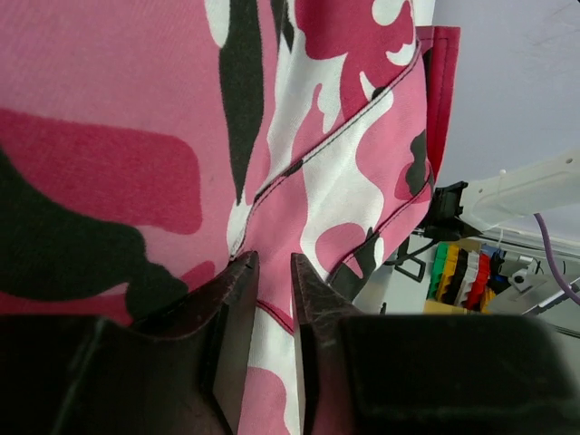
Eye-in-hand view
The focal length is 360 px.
1. What depth does the camera see the camouflage cloth at (136, 136) at? Give it in inches. Number only.
2.8
2. Find the distance between the spot at pixel (146, 212) and the camera. Give it in inches. Number only.
3.1
3. Give me the range from the camera to the spot at pixel (283, 60). Give it in inches. Number only.
4.7
4. Does the spot at pixel (480, 115) lie farther from the camera than the spot at pixel (200, 220)? Return a boolean.
true
5. Any idea how far the spot at pixel (211, 82) is from the spot at pixel (200, 220)? Give it in inches. Number only.
1.3
6. Is the separation between the spot at pixel (239, 91) and the camera under 8.7 in? Return a boolean.
true
7. Check: the spot at pixel (211, 82) nearer than 2 in to camera? Return a boolean.
false
8. Roughly how far is the camouflage cloth at (136, 136) from the spot at pixel (283, 60) in the actual scene? Give it in inches. Number only.
2.7
